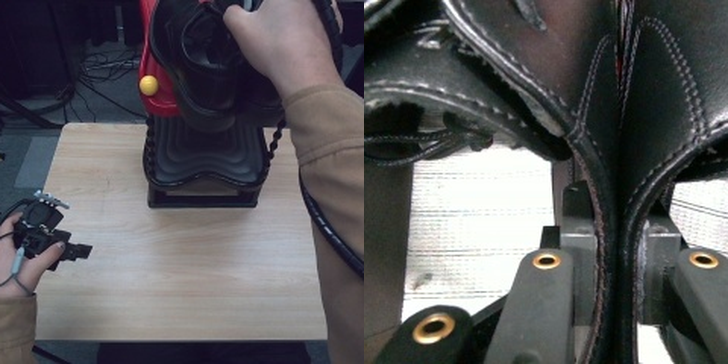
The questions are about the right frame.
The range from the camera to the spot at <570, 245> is 7 cm.
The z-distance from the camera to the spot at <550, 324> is 5 cm.
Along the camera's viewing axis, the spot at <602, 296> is 7 cm out.
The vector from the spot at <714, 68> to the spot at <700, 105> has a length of 1 cm.
